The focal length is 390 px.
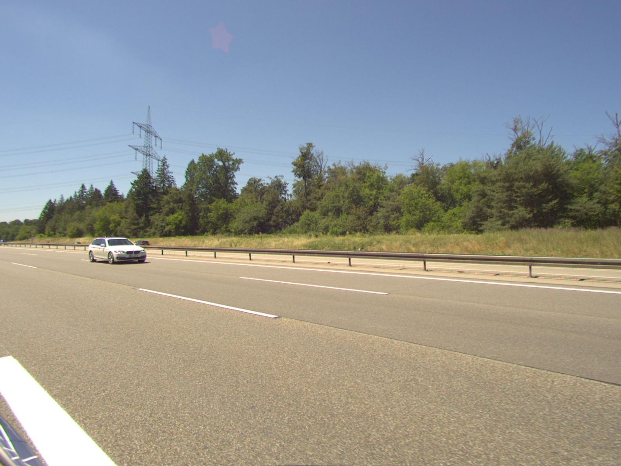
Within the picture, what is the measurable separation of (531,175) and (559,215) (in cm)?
571

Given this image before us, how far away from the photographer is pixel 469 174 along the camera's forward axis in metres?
69.0

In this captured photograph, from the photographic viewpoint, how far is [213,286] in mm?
11957

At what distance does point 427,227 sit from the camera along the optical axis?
60.1 meters

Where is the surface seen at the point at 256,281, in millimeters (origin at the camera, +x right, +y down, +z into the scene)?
(-1813, 1583, 12892)

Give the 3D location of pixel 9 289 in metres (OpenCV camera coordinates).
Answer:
(-9.13, 1.65, 11.62)

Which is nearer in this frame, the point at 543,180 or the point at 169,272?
the point at 169,272

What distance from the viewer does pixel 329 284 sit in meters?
12.0

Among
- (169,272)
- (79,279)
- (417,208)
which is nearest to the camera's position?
(79,279)

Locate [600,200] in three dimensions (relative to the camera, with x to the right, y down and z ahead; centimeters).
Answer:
(3513, -377, 4738)

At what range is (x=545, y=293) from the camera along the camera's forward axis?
31.8 feet

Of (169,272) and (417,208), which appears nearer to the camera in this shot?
(169,272)

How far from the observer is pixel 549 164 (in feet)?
153

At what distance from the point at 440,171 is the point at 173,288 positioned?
236 feet

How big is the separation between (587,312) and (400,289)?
14.0 feet

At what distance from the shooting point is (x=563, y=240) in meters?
32.7

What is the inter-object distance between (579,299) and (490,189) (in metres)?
53.4

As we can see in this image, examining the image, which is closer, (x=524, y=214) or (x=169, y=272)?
(x=169, y=272)

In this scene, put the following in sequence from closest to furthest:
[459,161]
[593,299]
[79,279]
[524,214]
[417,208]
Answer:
[593,299] < [79,279] < [524,214] < [417,208] < [459,161]

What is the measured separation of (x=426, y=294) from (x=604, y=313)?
3.53 metres

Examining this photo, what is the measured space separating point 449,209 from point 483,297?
69.2 metres

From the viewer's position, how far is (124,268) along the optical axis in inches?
775

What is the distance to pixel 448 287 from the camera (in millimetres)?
11096
